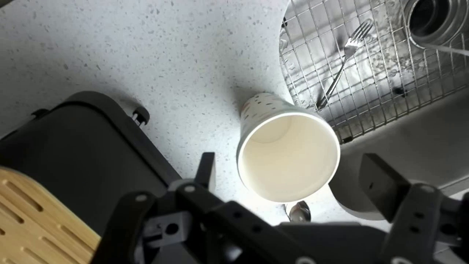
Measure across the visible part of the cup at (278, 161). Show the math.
True size ≈ 8.9 cm
Opposite edges: (262, 197), (303, 108)
Apparent size = √((303 - 262)² + (197 - 108)²) = 98 px
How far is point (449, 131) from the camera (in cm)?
53.6
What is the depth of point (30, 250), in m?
0.151
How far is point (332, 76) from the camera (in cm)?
56.2
